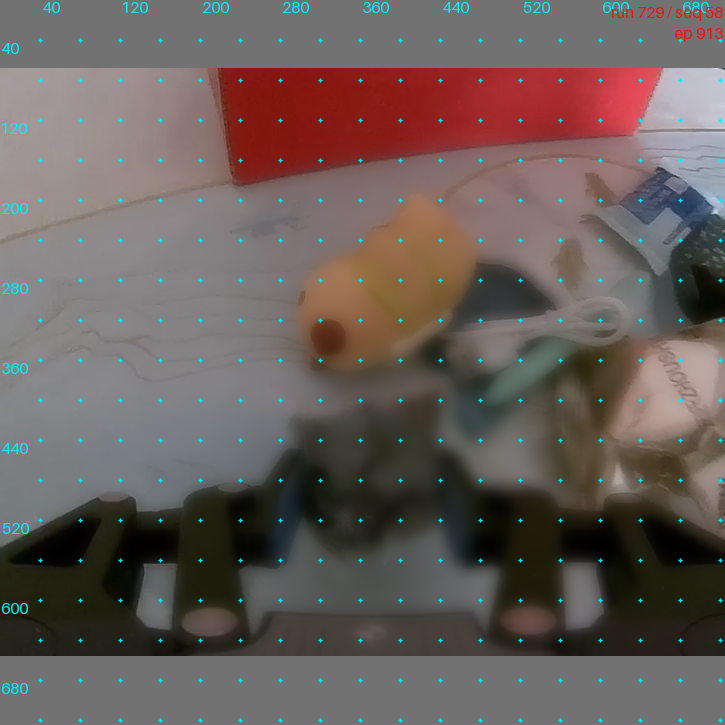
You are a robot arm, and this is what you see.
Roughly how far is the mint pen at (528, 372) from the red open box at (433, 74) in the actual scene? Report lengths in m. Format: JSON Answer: {"value_m": 0.159}
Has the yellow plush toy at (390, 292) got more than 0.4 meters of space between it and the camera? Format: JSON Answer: {"value": false}
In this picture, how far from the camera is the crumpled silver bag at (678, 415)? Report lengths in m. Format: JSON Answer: {"value_m": 0.163}
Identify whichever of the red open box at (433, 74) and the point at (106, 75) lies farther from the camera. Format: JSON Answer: {"value": "point at (106, 75)"}
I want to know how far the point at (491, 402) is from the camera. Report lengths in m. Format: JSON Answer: {"value_m": 0.203}
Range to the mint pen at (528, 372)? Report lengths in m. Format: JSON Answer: {"value_m": 0.203}
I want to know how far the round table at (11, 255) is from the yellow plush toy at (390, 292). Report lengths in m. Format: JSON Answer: {"value_m": 0.210}
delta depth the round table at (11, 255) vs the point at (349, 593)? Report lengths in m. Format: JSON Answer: {"value_m": 0.077}
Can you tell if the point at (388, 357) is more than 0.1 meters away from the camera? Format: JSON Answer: {"value": true}
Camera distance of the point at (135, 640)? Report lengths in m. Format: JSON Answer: {"value_m": 0.053}
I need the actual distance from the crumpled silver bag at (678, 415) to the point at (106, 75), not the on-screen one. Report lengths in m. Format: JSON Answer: {"value_m": 0.434}
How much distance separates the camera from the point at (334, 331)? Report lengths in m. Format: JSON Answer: {"value_m": 0.192}
